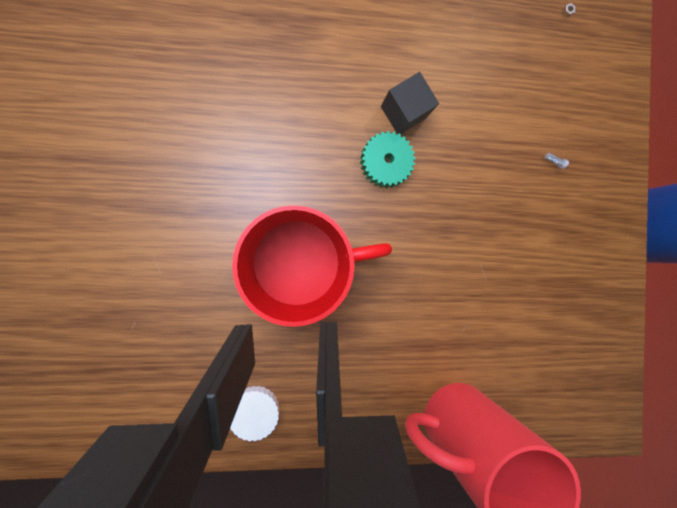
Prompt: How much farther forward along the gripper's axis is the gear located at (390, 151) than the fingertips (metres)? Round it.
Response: 0.20 metres

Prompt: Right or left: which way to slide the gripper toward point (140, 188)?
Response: Left

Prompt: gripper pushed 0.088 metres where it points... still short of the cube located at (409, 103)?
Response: Yes

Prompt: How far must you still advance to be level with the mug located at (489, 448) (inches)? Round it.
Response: 3 inches

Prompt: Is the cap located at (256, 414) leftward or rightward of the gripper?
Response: Left

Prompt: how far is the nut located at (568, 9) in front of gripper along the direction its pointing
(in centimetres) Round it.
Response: 26 centimetres

